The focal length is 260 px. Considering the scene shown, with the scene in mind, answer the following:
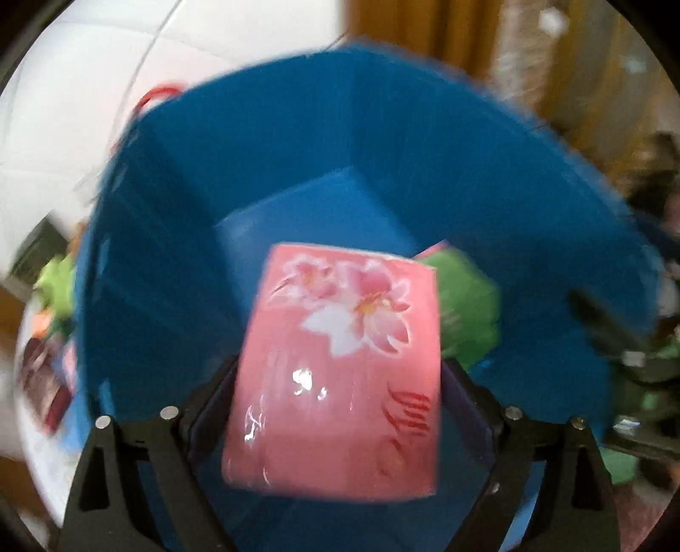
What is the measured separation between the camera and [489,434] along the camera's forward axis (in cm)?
6.2

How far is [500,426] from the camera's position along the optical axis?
0.205 ft

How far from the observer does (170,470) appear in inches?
1.72

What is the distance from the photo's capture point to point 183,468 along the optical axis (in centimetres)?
4.6

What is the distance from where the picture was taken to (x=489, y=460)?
0.055 metres

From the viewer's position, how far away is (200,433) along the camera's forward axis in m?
0.066
